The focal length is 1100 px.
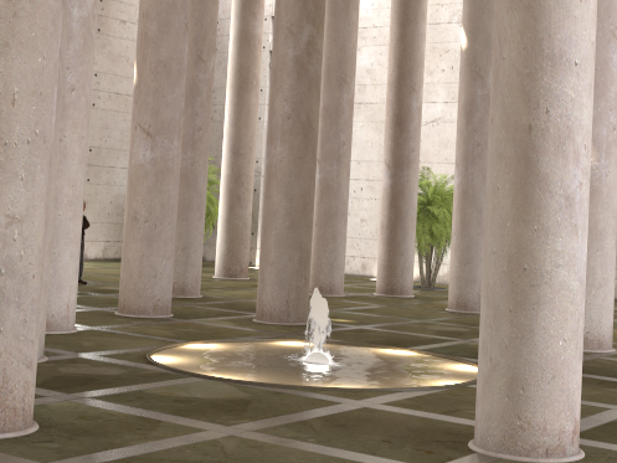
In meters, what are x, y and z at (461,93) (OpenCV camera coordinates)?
(2.90, -2.62, 20.70)

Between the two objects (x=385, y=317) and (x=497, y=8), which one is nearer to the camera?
(x=497, y=8)

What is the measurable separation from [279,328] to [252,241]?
16.2 metres

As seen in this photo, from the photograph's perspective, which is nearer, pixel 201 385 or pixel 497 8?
pixel 497 8

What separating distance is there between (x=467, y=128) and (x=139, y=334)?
850 centimetres

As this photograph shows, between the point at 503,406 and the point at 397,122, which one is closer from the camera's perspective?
the point at 503,406

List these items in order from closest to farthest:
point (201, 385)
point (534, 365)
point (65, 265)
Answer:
point (534, 365) < point (201, 385) < point (65, 265)

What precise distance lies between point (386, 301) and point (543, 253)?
558 inches

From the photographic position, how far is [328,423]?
30.4ft

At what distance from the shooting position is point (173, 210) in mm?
16997

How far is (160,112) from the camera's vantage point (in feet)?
55.0

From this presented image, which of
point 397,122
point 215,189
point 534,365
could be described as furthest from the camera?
point 215,189

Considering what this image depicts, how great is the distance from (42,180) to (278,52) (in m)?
8.97

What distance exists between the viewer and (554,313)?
323 inches

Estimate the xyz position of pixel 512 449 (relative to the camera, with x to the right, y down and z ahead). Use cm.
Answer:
(151, 161, 826)

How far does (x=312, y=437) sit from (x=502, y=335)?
1.67 metres

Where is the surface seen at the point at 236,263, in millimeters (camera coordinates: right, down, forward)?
(-1700, 750, 26388)

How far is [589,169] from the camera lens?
8393 millimetres

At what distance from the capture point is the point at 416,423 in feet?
31.0

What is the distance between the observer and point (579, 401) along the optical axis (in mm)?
8415

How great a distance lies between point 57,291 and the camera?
14.3 metres

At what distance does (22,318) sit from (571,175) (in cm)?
420

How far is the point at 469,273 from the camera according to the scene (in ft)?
67.4
